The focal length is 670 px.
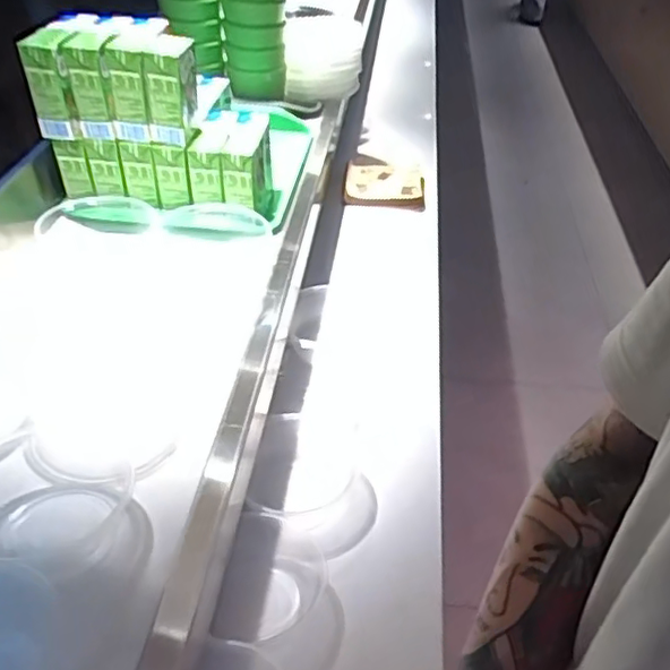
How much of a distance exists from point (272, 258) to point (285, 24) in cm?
50.3

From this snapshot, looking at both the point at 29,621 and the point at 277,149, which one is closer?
the point at 29,621

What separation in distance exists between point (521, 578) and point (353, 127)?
1.23 metres

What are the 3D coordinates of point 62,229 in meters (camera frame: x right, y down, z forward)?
(-0.351, -0.133, 0.914)

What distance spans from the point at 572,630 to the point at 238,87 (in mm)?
1064

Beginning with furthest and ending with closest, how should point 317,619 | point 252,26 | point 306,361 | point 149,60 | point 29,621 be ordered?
1. point 252,26
2. point 306,361
3. point 149,60
4. point 317,619
5. point 29,621

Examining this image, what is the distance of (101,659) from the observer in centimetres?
45.6

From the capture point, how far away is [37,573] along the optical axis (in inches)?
19.26

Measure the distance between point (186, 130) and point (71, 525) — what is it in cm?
52.0

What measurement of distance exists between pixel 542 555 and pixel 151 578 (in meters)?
0.31

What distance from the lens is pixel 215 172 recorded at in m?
0.87

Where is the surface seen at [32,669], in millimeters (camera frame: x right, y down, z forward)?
(-203, 224, 439)

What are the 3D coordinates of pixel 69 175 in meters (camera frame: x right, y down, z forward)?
(-0.336, -0.198, 0.905)

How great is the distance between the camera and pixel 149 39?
0.85 m

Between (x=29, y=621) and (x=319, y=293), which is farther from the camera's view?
(x=319, y=293)

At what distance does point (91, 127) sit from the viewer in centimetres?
86.0

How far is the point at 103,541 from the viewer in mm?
523

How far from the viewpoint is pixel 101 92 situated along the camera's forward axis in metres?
0.83

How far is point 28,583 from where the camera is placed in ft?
1.58

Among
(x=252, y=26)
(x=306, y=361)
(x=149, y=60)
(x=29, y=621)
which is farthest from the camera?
(x=252, y=26)

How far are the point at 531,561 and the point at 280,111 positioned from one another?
3.256 ft

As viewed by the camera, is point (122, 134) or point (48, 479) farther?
point (122, 134)

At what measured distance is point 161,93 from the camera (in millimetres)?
826
